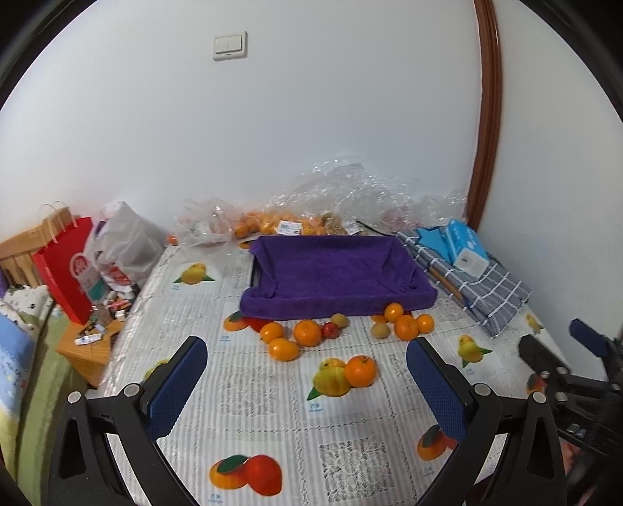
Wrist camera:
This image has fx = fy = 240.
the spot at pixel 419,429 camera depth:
23.0 centimeters
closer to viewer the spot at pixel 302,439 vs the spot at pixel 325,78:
The spot at pixel 302,439
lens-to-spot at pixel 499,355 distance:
30.5 centimeters
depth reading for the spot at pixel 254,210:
63.8 centimeters
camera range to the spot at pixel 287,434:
23.1 centimeters
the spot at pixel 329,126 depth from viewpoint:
55.2 centimeters
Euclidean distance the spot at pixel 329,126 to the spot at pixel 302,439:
66.7 centimeters
